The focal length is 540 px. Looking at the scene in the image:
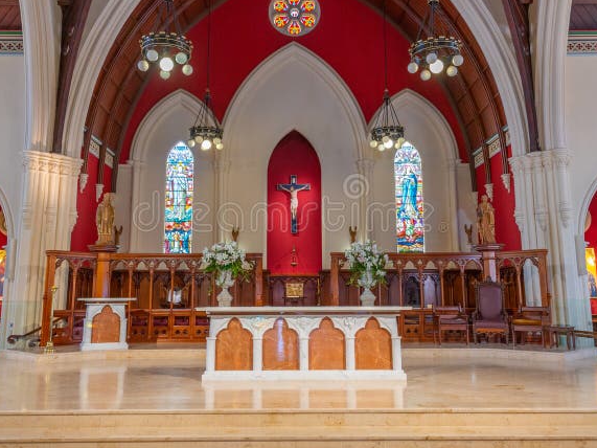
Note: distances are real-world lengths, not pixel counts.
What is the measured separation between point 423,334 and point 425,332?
20 centimetres

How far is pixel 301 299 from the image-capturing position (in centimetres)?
1425

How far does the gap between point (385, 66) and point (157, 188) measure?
24.3 ft

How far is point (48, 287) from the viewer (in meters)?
9.58

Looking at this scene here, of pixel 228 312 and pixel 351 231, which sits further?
pixel 351 231

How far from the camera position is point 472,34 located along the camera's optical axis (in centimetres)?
1246

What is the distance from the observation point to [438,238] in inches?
601

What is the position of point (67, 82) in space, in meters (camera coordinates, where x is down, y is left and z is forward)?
(-2.92, 4.76, 11.03)

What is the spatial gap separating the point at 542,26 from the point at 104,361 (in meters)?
10.1

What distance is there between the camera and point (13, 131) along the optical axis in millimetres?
11542

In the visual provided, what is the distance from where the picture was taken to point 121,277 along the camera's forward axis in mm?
13135

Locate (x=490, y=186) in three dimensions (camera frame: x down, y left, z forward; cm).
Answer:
(-96, -491, 1395)

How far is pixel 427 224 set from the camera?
15.4 m

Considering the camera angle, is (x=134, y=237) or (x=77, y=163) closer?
(x=77, y=163)

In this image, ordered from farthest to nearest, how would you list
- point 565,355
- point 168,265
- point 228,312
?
1. point 168,265
2. point 565,355
3. point 228,312

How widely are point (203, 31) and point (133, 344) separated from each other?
942 cm

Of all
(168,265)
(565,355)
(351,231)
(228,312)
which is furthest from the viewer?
(351,231)

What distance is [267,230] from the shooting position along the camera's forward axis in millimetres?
15298

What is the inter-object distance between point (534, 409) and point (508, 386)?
1312mm

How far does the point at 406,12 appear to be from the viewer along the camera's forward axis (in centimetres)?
1378

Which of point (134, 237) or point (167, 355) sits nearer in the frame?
point (167, 355)

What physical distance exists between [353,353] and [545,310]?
4.52 m

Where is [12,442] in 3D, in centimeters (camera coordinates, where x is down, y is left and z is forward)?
(177, 233, 446)
